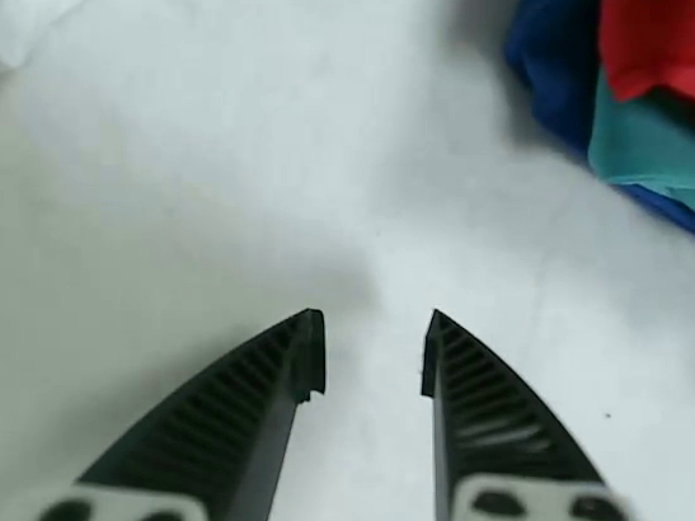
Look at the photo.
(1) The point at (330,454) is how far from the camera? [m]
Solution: 0.137 m
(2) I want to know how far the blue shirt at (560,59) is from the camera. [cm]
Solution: 13.5 cm
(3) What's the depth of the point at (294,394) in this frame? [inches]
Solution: 4.7 in
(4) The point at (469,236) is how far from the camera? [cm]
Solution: 14.8 cm
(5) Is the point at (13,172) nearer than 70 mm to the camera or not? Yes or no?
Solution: no
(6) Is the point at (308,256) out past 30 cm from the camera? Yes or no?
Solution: no
